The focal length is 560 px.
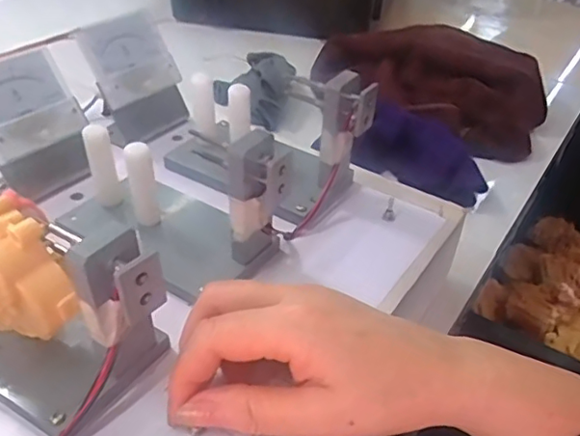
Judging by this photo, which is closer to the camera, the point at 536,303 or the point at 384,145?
the point at 384,145

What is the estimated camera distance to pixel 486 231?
510mm

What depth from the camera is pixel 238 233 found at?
0.317m

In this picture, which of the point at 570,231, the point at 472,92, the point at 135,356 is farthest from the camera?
the point at 570,231

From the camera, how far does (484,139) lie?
603 mm

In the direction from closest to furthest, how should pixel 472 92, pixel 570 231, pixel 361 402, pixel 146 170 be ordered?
1. pixel 361 402
2. pixel 146 170
3. pixel 472 92
4. pixel 570 231

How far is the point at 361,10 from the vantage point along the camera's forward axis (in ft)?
2.791

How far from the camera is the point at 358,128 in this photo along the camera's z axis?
37.3cm

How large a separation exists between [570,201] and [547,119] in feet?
0.966

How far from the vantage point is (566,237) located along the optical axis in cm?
91.7

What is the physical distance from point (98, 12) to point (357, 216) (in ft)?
2.152

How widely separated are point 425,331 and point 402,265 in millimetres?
87

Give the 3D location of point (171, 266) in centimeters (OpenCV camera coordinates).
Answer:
(-7.0, 3.0, 34.1)

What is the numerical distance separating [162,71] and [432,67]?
340 mm

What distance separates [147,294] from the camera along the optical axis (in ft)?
0.762

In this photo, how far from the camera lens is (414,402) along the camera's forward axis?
235 mm

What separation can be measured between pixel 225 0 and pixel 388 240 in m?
0.587

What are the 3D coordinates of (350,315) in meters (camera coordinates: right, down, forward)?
(0.027, 0.044, 0.244)

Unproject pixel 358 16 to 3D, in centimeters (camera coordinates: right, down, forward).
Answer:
(10.3, -28.7, 86.0)

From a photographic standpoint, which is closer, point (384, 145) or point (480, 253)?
point (480, 253)

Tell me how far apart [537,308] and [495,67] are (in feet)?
1.059

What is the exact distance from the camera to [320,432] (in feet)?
0.767

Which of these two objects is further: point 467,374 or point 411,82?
point 411,82
